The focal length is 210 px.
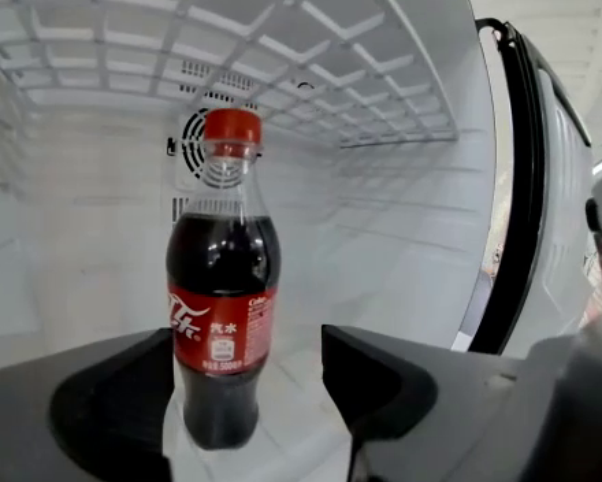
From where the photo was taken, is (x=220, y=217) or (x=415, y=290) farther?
(x=415, y=290)

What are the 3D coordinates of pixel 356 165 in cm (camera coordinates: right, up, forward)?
(8.0, 10.5, 28.4)

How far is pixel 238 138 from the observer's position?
3.52 inches

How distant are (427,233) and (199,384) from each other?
249mm

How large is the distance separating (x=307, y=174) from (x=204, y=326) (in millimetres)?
233

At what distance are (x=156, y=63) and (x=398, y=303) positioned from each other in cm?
32.4

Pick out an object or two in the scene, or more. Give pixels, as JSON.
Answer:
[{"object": "cola bottle", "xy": [223, 304]}, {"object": "wire shelf", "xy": [226, 28]}]

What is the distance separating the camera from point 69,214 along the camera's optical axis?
9.6cm

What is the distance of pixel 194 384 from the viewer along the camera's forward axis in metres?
0.084

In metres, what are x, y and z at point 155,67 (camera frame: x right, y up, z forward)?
(-0.090, 0.116, 0.088)

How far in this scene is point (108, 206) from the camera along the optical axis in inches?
4.72

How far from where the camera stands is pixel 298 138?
0.244 metres

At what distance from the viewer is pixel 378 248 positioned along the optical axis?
268 mm

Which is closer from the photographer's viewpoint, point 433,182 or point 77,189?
point 77,189

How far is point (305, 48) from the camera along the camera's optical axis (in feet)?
0.658

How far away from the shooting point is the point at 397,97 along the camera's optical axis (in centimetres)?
14.0

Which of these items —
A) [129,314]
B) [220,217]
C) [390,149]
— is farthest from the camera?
[390,149]

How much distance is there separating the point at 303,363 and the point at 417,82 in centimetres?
37.4
